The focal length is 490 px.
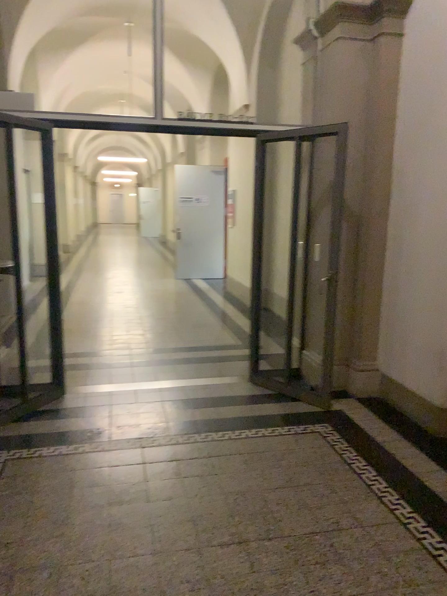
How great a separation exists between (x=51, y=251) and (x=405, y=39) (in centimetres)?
305

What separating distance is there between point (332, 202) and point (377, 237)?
591 mm

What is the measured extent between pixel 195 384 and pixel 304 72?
9.54 feet

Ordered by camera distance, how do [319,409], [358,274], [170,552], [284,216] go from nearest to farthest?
1. [170,552]
2. [319,409]
3. [358,274]
4. [284,216]

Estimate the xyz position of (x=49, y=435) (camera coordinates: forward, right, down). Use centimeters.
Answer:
(329, -115, 96)

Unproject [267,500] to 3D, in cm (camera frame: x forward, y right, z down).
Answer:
(261, 24, 110)

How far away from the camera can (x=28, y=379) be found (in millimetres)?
4012

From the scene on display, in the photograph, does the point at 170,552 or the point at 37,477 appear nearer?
the point at 170,552

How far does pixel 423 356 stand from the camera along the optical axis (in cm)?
349

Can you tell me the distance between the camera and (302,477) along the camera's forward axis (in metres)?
2.84

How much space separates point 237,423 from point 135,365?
1.49 m

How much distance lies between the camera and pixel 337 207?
11.7ft

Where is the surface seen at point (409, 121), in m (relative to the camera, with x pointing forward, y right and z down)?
(3.62, 1.37, -1.25)

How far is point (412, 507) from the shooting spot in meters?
2.56

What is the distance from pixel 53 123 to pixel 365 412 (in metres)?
3.15

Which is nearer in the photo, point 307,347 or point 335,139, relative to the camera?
point 335,139

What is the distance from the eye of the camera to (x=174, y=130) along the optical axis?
3.95m

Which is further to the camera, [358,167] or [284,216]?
[284,216]

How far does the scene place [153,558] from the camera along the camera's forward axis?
2174 mm

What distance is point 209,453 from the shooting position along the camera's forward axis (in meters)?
3.08

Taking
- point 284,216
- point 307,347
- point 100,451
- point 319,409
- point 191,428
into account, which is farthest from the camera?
point 284,216

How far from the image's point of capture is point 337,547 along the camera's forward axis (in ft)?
7.42

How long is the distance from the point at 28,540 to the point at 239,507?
1.02 meters
